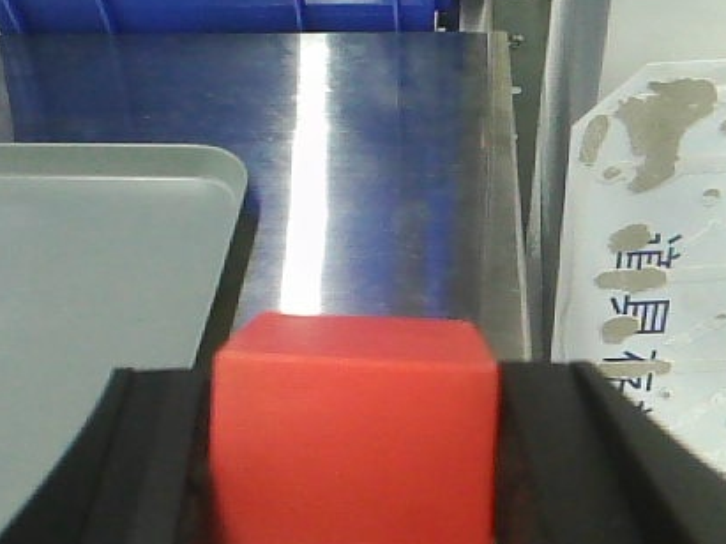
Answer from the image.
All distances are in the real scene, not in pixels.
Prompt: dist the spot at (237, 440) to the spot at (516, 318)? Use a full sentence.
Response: The Euclidean distance from the spot at (237, 440) to the spot at (516, 318) measures 29.6 cm.

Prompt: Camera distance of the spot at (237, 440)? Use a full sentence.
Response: The range from the camera to the spot at (237, 440) is 10.0 cm.

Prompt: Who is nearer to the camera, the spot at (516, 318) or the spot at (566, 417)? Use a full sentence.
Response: Comparing how far the spot at (516, 318) and the spot at (566, 417) are from the camera, the nearer is the spot at (566, 417).

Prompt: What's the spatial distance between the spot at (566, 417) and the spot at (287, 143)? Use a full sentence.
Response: The distance separating the spot at (566, 417) and the spot at (287, 143) is roughly 39.1 cm.

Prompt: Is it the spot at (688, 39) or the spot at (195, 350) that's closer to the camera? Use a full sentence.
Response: Between the spot at (688, 39) and the spot at (195, 350), the lens is nearest to the spot at (195, 350).

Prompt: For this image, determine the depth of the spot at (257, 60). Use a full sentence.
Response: The distance from the camera to the spot at (257, 60) is 53.9 cm.

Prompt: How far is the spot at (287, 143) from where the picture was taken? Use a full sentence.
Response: The distance from the camera to the spot at (287, 143) is 47.7 cm.

